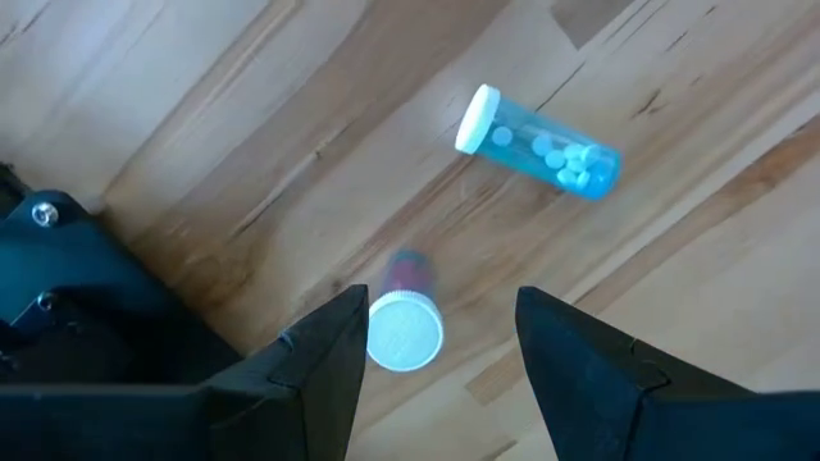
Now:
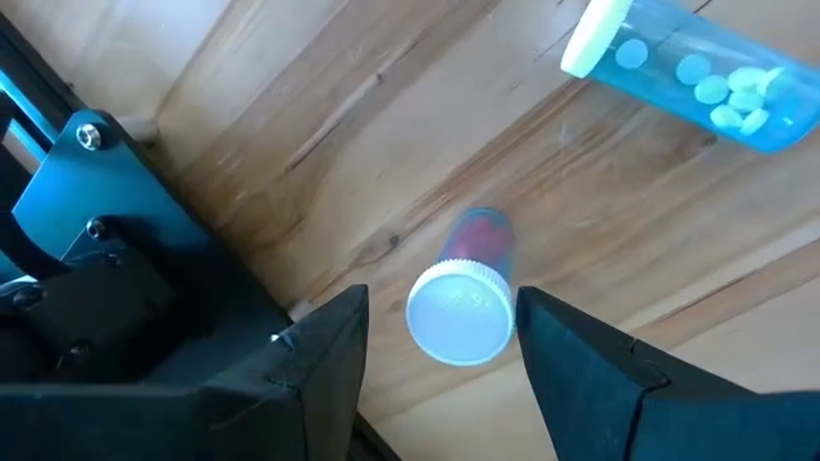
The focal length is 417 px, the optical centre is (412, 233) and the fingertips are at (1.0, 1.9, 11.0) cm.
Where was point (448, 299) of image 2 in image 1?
[394, 321]
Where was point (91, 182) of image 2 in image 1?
[42, 257]
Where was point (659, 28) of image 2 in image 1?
[515, 121]
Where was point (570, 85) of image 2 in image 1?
[462, 158]
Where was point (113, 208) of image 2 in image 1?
[68, 279]
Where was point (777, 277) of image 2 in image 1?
[617, 283]
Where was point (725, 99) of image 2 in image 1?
[564, 165]
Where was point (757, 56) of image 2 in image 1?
[575, 139]
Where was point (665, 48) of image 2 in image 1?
[521, 133]
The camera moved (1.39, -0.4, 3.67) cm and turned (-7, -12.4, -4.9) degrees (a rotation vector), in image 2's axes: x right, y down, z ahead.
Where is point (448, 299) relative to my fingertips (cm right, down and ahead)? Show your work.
In image 1: (394, 321)
Lens distortion: small
Corrected for the turn = (394, 321) rotated by (7, 12.4, 4.9) degrees = (479, 272)
Parallax in x = 479 − 448 = 31 px
Pixels from centre = 479 − 412 = 67 px
Depth = (focal length × move right − pixels from centre × move ahead) ÷ parallax = (417 × 1.39 − 67 × 3.67) ÷ 31 = (579.63 − 245.89) ÷ 31 = 333.74 ÷ 31 = 10.8 cm
Right of the camera = (x − centre x) × depth ÷ focal length = (448 − 412) × 10.8 ÷ 417 = 0.9 cm
Down from the camera = (y − centre y) × depth ÷ focal length = (299 − 233) × 10.8 ÷ 417 = 1.7 cm
From the fingertips = (right, down, depth) − fingertips = (0.9, 1.7, 10.8) − (1.0, 1.9, 11.0) = (-0.1, -0.2, -0.2) cm
Would closing now pinch that exact spot? yes
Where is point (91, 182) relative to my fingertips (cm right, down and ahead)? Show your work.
In image 1: (42, 257)
Lens distortion: small
Corrected for the turn = (42, 257) rotated by (7, 12.4, 4.9) degrees = (179, 182)
Parallax in x = 179 − 91 = 88 px
Pixels from centre = 179 − 412 = -233 px
Depth = (focal length × move right − pixels from centre × move ahead) ÷ parallax = (417 × 1.39 − (-233) × 3.67) ÷ 88 = (579.63 − (-855.11)) ÷ 88 = 1434.74 ÷ 88 = 16.3 cm
Right of the camera ≈ -12.7 cm
Down from the camera ≈ -2.1 cm
From the fingertips = (right, down, depth) − fingertips = (-12.7, -2.1, 16.3) − (1.0, 1.9, 11.0) = (-13.7, -4.0, 5.3) cm
Would closing now pinch that exact spot? no
